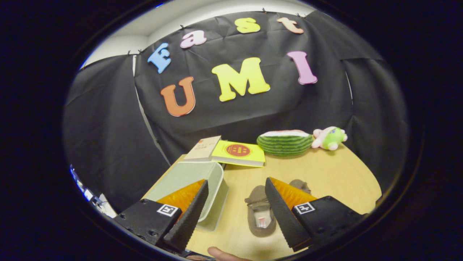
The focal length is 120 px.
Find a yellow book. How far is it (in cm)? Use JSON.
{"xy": [237, 153], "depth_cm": 58.6}
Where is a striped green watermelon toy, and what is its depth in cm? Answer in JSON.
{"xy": [280, 142], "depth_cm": 53.0}
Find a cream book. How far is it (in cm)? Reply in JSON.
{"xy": [200, 154], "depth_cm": 59.2}
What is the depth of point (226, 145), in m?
0.655
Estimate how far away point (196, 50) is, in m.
0.671
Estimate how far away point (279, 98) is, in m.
0.714
